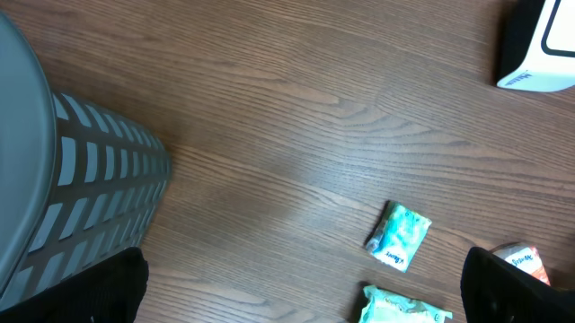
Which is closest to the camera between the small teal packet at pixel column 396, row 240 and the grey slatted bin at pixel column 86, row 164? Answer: The grey slatted bin.
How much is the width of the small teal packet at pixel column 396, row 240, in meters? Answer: 0.053 meters.
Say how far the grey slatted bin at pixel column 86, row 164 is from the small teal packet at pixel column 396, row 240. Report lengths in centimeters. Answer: 32.4 centimeters.
